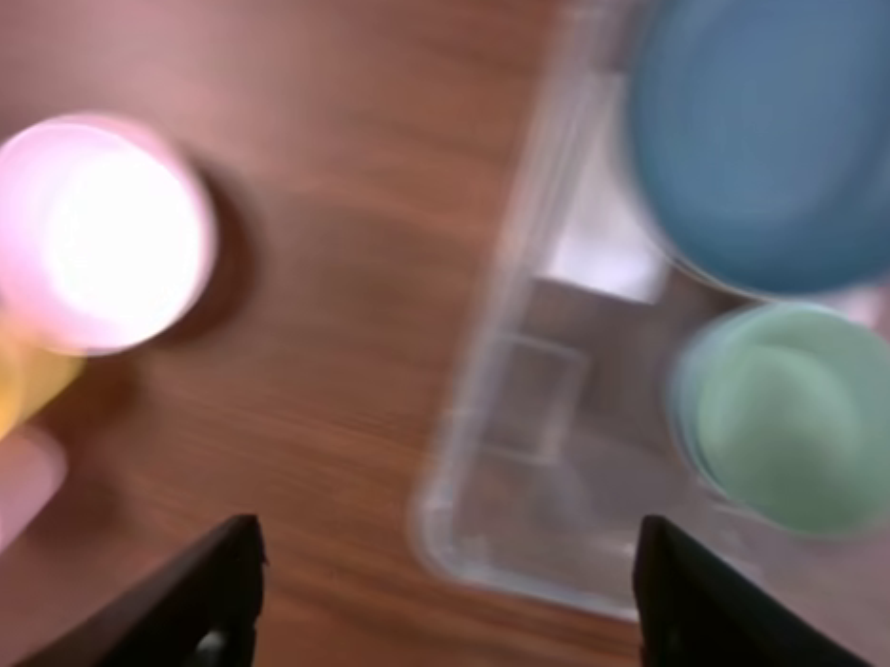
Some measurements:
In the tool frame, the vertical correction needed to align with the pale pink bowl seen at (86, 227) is 3.3 cm down.
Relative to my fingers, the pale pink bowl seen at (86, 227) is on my left.
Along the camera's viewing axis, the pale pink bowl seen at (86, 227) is 35.7 cm out.
